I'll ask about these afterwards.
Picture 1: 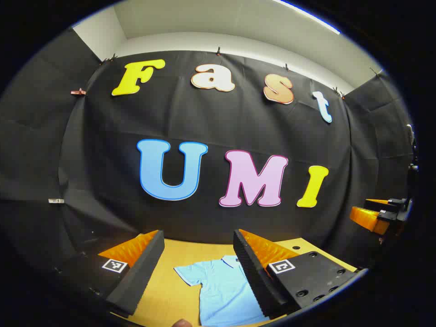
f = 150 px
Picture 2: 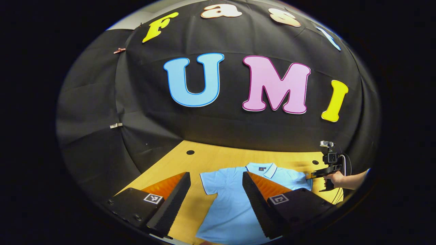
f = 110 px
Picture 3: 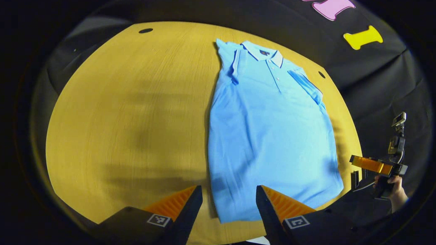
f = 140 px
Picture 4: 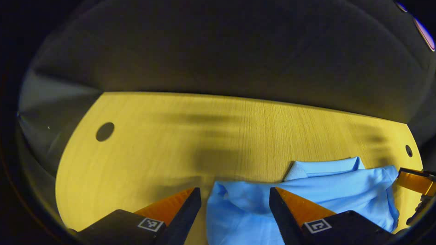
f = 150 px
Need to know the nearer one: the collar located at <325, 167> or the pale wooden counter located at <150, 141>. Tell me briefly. The collar, it seems.
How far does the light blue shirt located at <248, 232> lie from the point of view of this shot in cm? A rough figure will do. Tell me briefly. The light blue shirt located at <248, 232> sits about 14 centimetres away.
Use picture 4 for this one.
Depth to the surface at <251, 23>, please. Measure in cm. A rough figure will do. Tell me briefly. The depth is 13 centimetres.
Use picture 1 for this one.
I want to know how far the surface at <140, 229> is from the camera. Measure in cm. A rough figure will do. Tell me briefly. I'd say 69 centimetres.
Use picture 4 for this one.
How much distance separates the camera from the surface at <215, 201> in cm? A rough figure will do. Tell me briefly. Depth: 19 centimetres.
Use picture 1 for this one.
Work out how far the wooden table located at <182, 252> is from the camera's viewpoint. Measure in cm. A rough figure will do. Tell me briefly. 62 centimetres.
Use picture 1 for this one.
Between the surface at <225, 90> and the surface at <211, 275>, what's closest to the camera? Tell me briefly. The closer one is the surface at <211, 275>.
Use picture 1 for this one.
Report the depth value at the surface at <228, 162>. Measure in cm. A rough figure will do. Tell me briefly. 68 centimetres from the camera.
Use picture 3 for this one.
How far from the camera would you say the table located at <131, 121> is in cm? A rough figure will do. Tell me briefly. The table located at <131, 121> sits about 18 centimetres away.
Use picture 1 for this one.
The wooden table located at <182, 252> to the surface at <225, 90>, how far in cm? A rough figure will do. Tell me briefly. approx 98 centimetres
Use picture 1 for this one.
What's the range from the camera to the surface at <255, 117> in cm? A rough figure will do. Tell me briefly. I'd estimate 69 centimetres.
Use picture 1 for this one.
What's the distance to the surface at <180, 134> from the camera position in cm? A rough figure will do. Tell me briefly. Somewhere near 64 centimetres.
